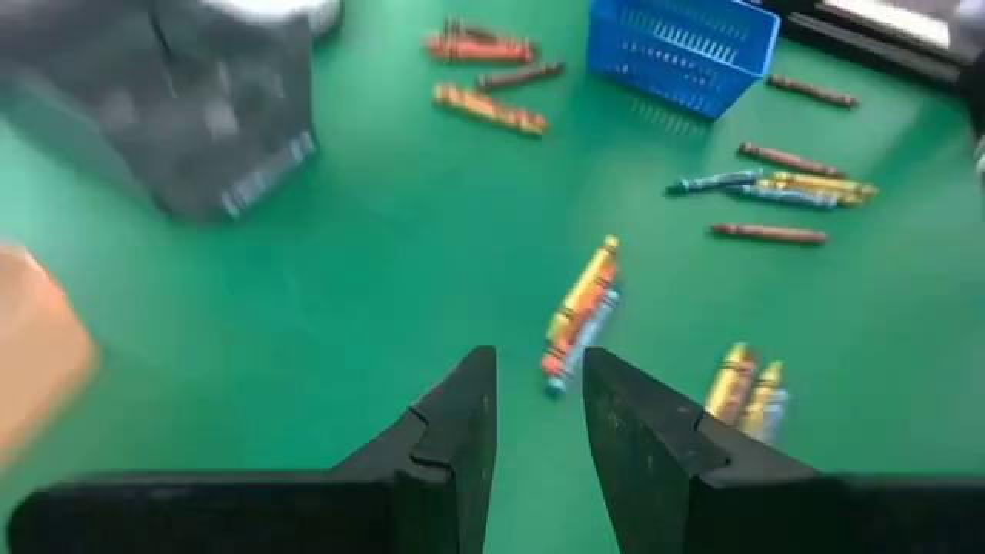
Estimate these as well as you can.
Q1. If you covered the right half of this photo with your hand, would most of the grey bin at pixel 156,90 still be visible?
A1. yes

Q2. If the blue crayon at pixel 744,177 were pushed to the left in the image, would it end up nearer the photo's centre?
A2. yes

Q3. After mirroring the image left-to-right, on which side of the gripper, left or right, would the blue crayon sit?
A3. left

